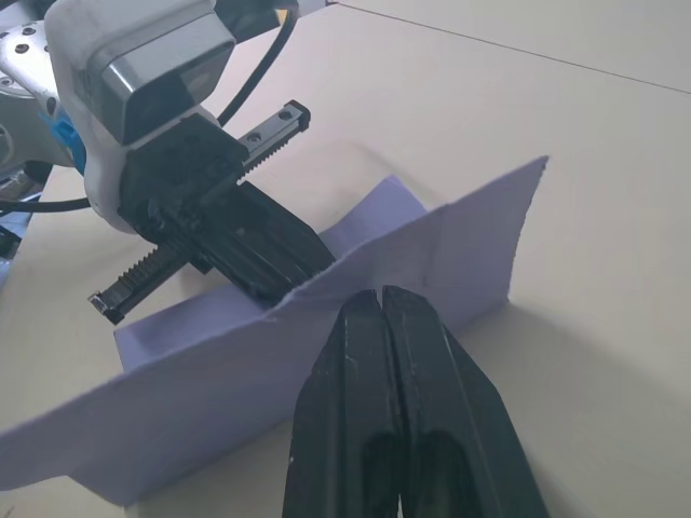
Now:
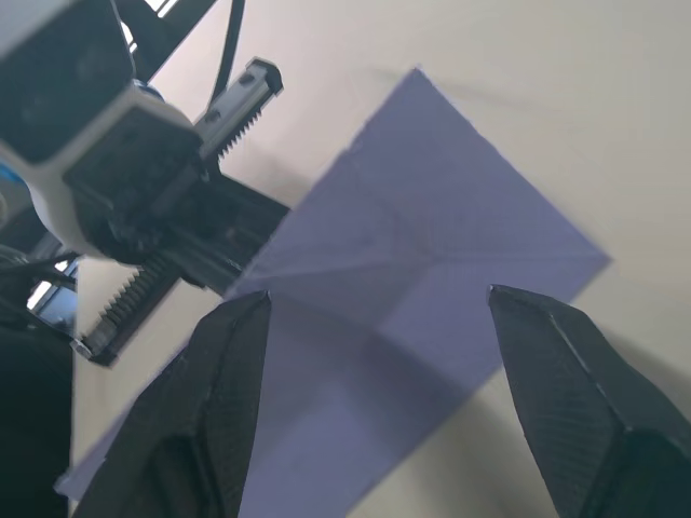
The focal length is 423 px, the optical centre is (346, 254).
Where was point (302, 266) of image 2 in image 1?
moved
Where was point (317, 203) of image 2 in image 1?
moved
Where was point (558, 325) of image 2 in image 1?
on the gripper
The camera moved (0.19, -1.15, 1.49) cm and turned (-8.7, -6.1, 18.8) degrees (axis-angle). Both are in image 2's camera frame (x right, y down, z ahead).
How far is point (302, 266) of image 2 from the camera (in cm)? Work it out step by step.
In image 1: it moved, so can't triangulate
Depth by eye: about 10.6 cm
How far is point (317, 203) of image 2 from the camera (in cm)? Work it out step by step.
In image 1: it moved, so can't triangulate
Depth by eye: about 10.4 cm
